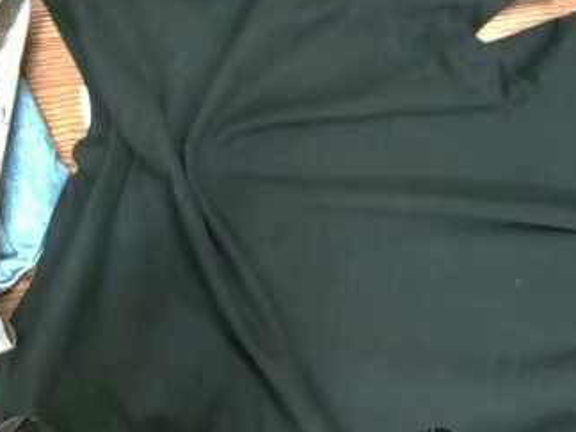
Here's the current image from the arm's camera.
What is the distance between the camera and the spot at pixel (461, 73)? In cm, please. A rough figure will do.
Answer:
It's 38 centimetres away.
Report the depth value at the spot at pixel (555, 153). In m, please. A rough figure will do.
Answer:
0.38 metres.
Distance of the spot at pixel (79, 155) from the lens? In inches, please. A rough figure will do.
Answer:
That's 14 inches.
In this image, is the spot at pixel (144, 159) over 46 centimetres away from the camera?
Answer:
Nope.
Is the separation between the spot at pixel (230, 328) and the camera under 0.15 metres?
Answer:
Nope.
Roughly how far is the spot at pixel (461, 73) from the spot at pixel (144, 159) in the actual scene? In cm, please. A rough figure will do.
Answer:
21 centimetres or so.
